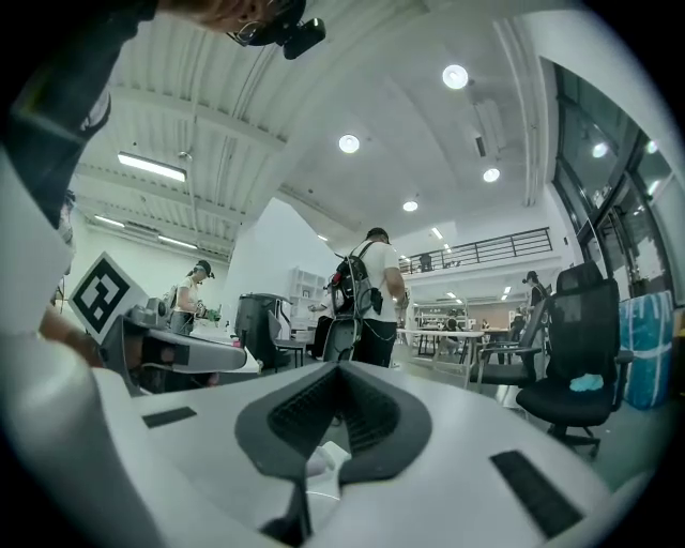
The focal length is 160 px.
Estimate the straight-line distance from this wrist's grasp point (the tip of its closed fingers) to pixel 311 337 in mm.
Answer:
3270

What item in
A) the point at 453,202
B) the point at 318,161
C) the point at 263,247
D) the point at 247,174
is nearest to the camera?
the point at 247,174

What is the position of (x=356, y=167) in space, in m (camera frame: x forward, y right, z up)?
(4.410, 0.448, 3.481)

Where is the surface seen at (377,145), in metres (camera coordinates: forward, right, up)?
(3.603, 0.947, 3.672)

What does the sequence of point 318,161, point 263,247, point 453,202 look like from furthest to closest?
point 453,202 → point 318,161 → point 263,247

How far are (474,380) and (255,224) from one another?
11.039 ft

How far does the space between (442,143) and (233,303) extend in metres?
6.001

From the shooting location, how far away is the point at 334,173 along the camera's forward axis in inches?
184.34

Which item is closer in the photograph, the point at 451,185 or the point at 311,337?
the point at 311,337

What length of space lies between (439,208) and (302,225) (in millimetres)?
5177

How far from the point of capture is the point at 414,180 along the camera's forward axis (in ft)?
15.215

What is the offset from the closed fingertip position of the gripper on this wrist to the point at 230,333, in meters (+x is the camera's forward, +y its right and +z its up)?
(1.434, -1.236, -0.545)

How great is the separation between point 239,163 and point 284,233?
1954 millimetres

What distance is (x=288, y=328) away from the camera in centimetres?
240.8

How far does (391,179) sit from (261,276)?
491.7 cm

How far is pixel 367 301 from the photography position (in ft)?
3.320

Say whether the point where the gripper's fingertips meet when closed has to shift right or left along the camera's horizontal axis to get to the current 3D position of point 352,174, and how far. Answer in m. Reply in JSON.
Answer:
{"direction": "right", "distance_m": 0.339}

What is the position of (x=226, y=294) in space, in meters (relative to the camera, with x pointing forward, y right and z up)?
(2.115, -1.741, -0.228)

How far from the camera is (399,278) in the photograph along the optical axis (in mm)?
1047

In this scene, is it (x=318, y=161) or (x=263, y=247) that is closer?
(x=263, y=247)

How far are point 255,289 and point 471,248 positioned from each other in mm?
6449

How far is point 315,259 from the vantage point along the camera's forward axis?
160.75 inches

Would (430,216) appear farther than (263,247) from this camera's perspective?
Yes

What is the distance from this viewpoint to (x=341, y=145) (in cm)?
329.5

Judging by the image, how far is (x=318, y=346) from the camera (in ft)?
9.836

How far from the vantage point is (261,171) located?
1744 mm

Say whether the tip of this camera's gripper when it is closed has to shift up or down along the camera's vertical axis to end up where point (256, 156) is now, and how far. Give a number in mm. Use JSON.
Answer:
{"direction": "up", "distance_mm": 1526}
